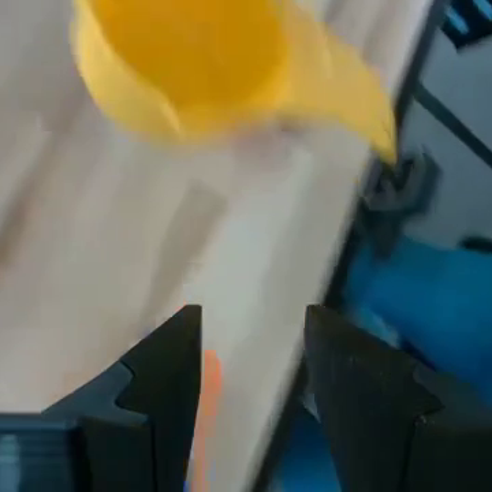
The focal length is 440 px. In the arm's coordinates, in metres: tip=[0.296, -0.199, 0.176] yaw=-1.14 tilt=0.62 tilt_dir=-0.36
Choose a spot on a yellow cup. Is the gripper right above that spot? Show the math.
Yellow cup: at (198, 67)
Where the gripper would land: (101, 301)
Offset right in the picture ≈ -0.008 m (measured parallel to the ground, though from here the point appears right of the landing spot)
Offset up in the picture ≈ 0.074 m
Picture right, in the arm's axes = (cos(yaw), sin(yaw)) = (cos(-1.14), sin(-1.14)) = (0.418, -0.909)
Picture up, in the arm's axes = (-sin(yaw), cos(yaw)) = (0.909, 0.418)
Move = offset right · picture right + offset up · picture up = -0.008 · (0.418, -0.909) + 0.074 · (0.909, 0.418) = (0.064, 0.038) m
Goal = tip + move = (0.296, -0.199) + (0.064, 0.038) = (0.360, -0.161) m
Length of the move = √(0.064² + 0.038²) = 0.074 m
Lined up (within 0.02 m)? 0.074 ≥ 0.02, so no
